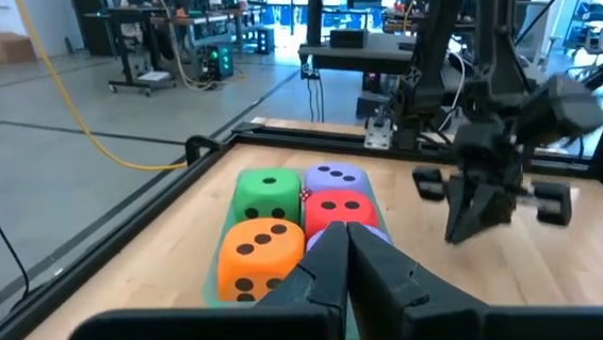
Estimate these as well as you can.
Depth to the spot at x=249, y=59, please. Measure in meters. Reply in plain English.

Estimated at 5.71m.

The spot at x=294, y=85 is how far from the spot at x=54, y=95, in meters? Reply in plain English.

Straight line: 2.93m.

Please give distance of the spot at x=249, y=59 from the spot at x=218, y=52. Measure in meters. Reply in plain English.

Around 0.96m.

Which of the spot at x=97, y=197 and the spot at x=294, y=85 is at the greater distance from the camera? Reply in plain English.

Farther: the spot at x=294, y=85

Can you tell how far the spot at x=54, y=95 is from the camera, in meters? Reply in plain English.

That's 4.24m.

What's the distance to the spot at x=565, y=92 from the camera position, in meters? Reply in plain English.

Somewhere near 0.35m.

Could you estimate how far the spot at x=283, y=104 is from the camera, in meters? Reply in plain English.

Looks like 3.92m.

